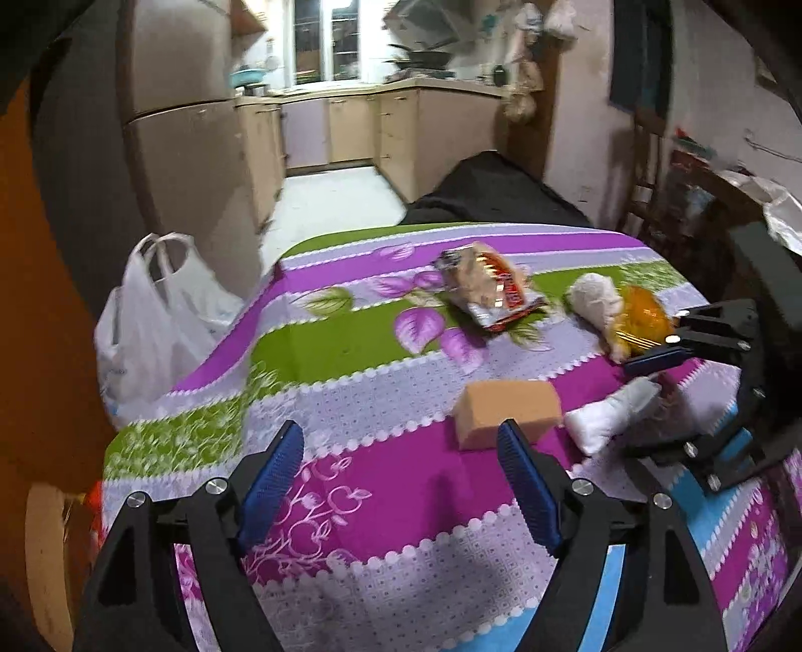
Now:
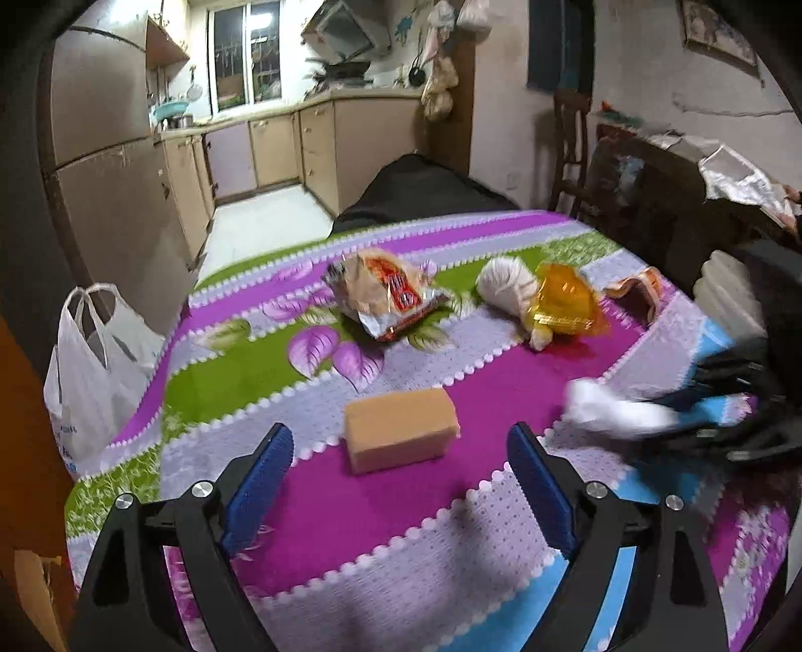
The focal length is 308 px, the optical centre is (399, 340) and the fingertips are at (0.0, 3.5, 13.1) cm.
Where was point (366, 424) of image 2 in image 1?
[482, 404]
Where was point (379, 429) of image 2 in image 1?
[494, 410]
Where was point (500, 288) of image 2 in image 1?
[592, 301]
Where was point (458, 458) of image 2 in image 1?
[552, 447]
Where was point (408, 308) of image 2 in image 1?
[514, 305]
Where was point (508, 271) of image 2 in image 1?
[601, 287]
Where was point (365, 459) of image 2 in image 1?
[475, 436]
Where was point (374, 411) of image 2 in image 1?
[489, 393]
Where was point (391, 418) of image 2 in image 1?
[509, 402]
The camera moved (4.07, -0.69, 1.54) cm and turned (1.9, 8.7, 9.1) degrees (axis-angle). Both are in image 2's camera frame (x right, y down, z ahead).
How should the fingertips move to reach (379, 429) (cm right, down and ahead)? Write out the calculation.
In image 1: (494, 410)
Lens distortion: too large to triangulate
Depth ≈ 13.6 cm
Right of the camera ≈ -0.9 cm
Down from the camera ≈ 4.1 cm
Offset = (right, down, depth) − fingertips = (-0.9, 4.1, 13.6) − (0.0, 3.5, 13.1) = (-0.9, 0.6, 0.5) cm
If I closed now, would that point be between the fingertips? yes
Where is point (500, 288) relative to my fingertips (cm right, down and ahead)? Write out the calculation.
In image 1: (592, 301)
Lens distortion: too large to triangulate
Depth ≈ 22.7 cm
Right of the camera ≈ 7.8 cm
Down from the camera ≈ -4.0 cm
Offset = (right, down, depth) − fingertips = (7.8, -4.0, 22.7) − (0.0, 3.5, 13.1) = (7.8, -7.5, 9.6) cm
If I closed now, would that point be between the fingertips? no
